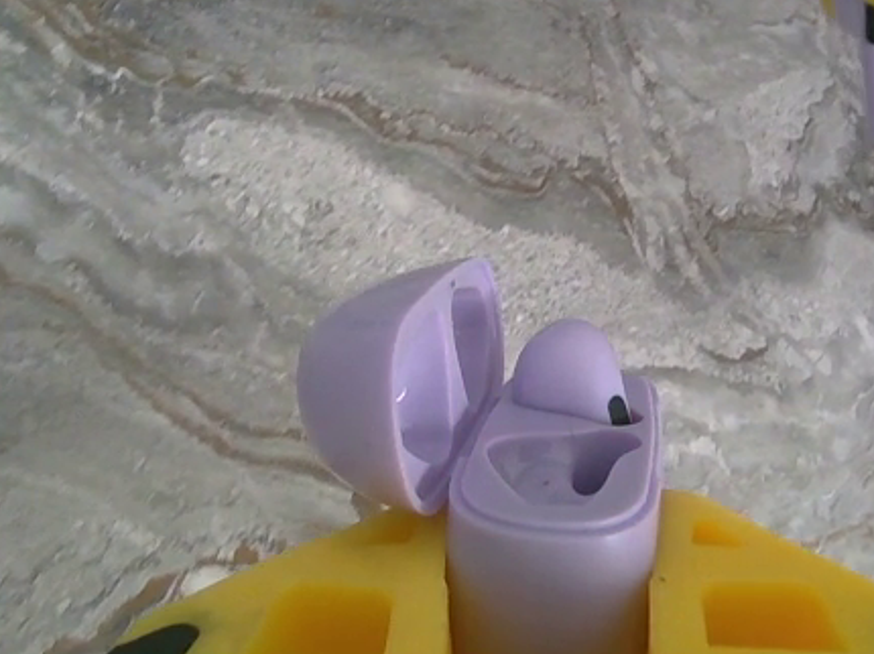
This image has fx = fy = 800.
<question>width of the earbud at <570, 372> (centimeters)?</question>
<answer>About 1.2 cm across.</answer>
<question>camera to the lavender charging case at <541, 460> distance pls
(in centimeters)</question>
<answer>8.3 cm, roughly.</answer>
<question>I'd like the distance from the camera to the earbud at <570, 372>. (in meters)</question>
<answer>I'd estimate 0.090 m.</answer>
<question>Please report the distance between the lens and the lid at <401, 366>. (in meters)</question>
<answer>It's about 0.074 m away.</answer>
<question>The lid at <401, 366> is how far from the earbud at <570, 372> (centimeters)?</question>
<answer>I'd say 2.3 cm.</answer>
